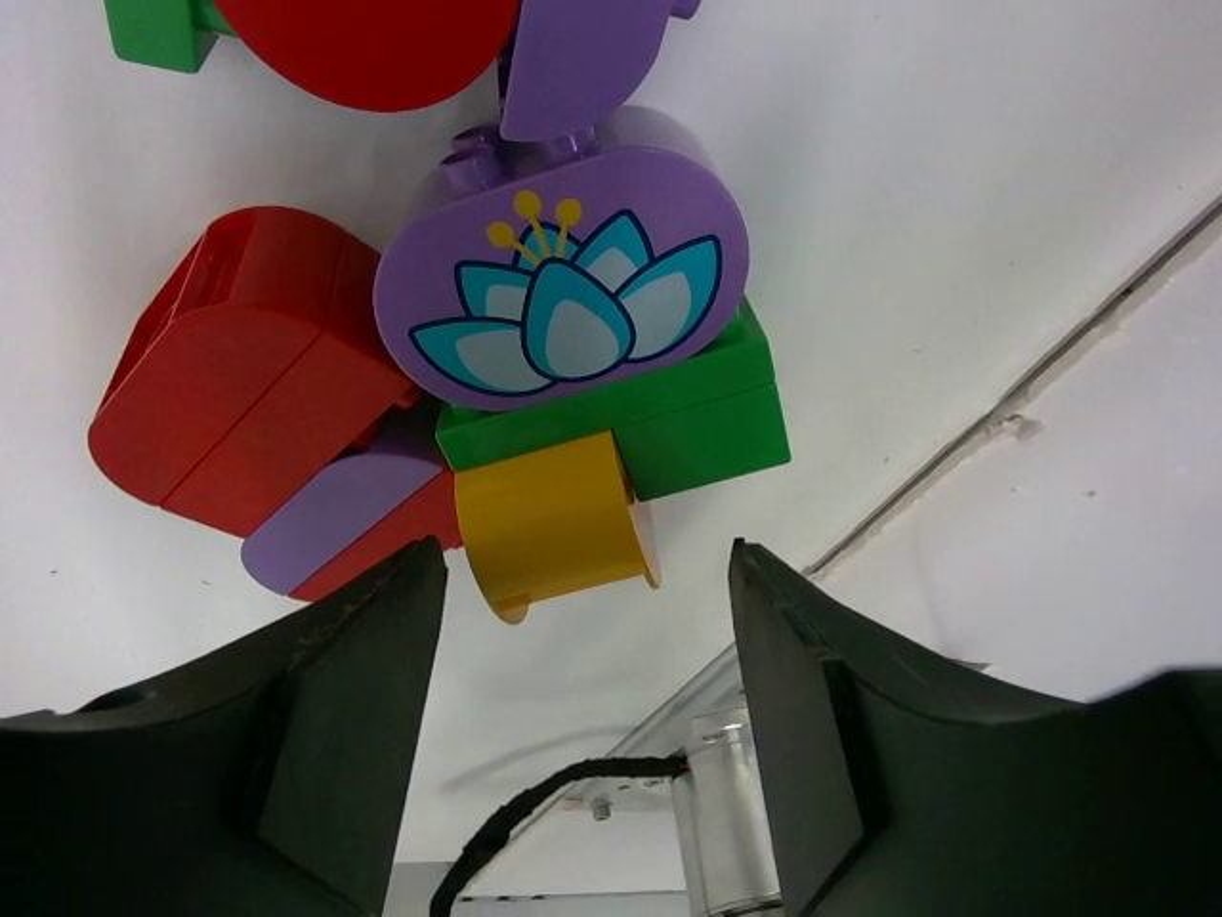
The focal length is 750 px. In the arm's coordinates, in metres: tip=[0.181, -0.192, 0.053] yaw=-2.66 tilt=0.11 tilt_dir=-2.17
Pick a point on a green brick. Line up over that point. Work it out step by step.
Green brick: at (736, 363)
Spot straight below the gripper: (584, 552)
Offset right in the picture: about 0.029 m
Offset up in the picture: about 0.034 m
Picture right, in the arm's axes = (cos(yaw), sin(yaw)) = (cos(-2.66), sin(-2.66)) = (-0.886, -0.463)
Picture up, in the arm's axes = (-sin(yaw), cos(yaw)) = (0.463, -0.886)
Move = offset right * picture right + offset up * picture up = 0.029 * (-0.886, -0.463) + 0.034 * (0.463, -0.886) = (-0.010, -0.044) m
Goal = tip + move = (0.181, -0.192) + (-0.010, -0.044) = (0.171, -0.236) m
Length of the move = sqrt((-0.010)^2 + (-0.044)^2) = 0.045 m
Lined up before the move (within 0.02 m)? 0.045 >= 0.02, so no
